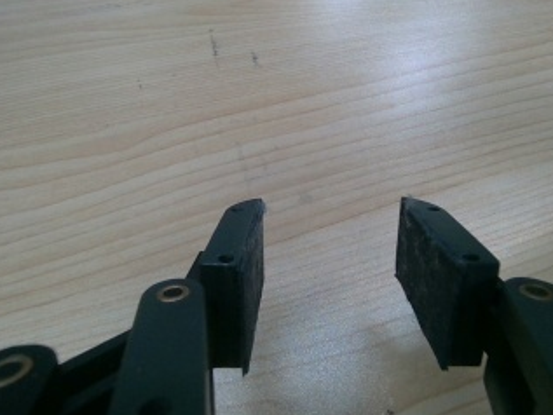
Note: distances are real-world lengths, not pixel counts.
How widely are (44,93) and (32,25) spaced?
0.077 meters

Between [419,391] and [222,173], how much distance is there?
0.366 feet

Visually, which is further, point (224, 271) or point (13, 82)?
point (13, 82)

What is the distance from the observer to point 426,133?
174 millimetres

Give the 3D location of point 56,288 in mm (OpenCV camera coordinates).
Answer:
(-79, 29, 139)

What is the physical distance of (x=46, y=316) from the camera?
133 millimetres

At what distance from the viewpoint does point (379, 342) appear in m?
0.121

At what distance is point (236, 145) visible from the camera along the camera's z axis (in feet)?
0.579

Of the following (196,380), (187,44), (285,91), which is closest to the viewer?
(196,380)

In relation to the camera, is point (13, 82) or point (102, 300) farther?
point (13, 82)

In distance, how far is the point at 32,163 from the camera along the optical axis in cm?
17.7

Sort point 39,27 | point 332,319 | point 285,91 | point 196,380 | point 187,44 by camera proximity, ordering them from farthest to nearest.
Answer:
1. point 39,27
2. point 187,44
3. point 285,91
4. point 332,319
5. point 196,380

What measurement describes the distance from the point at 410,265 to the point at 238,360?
4.8cm

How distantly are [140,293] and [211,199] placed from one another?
0.151 ft

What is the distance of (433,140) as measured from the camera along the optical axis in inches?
6.74

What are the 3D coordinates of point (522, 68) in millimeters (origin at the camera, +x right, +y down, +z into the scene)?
(133, -75, 197)

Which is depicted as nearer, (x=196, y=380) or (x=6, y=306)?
(x=196, y=380)

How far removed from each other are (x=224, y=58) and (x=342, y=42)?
7.0 centimetres

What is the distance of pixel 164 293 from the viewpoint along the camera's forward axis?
2.76 inches

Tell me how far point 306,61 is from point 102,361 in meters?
0.186

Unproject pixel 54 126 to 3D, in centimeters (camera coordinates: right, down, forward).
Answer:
(-10.9, -4.0, 19.1)

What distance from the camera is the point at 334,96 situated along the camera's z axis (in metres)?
0.192

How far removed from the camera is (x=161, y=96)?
0.200m
